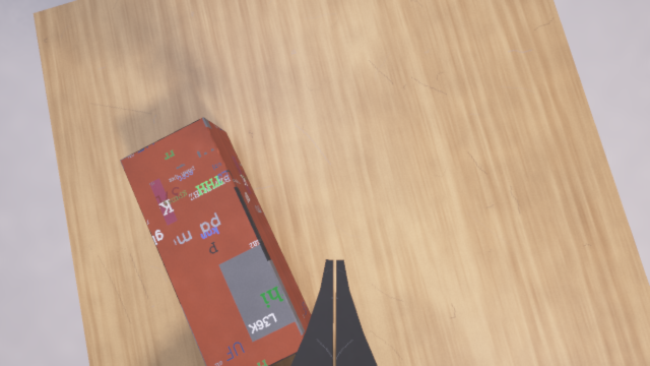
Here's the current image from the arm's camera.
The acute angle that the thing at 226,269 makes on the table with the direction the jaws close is 63 deg.
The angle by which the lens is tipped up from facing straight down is 8 deg.
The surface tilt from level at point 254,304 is 0 deg.
